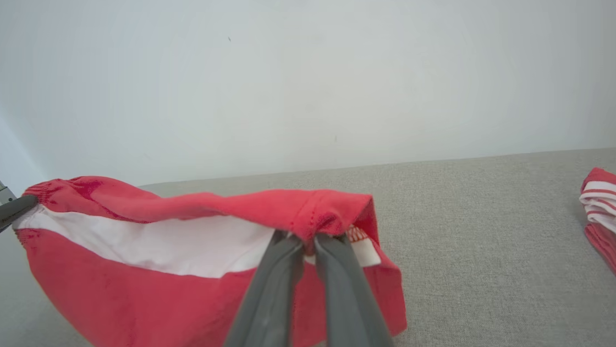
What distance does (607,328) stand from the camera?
154 millimetres

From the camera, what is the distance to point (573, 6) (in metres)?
0.417

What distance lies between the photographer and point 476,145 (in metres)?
0.550

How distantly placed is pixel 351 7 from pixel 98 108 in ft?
2.337

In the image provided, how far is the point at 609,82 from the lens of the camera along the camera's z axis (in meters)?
0.442

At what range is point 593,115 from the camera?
46.8 centimetres

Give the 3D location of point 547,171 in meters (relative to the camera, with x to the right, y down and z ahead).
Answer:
(0.306, -0.003, 0.328)

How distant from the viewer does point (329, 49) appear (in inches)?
21.68

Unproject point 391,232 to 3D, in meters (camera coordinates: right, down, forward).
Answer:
(0.088, 0.063, 0.280)

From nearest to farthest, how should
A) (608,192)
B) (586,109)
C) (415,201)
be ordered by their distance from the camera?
(608,192), (415,201), (586,109)

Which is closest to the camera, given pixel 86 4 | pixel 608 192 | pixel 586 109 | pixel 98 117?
pixel 608 192

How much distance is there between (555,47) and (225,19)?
24.00 inches

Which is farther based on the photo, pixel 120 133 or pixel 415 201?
pixel 120 133

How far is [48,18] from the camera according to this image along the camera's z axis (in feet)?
2.220

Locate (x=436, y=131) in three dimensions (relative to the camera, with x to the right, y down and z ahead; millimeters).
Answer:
(267, -87, 561)

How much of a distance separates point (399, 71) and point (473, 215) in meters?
0.353

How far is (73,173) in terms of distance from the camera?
90.7 cm

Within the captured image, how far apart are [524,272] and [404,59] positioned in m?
0.433

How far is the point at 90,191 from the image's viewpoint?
23.8 cm

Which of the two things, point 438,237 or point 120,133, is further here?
point 120,133

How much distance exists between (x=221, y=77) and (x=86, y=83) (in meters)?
0.406

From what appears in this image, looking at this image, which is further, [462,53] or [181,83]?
[181,83]

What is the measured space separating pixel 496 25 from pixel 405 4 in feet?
0.525
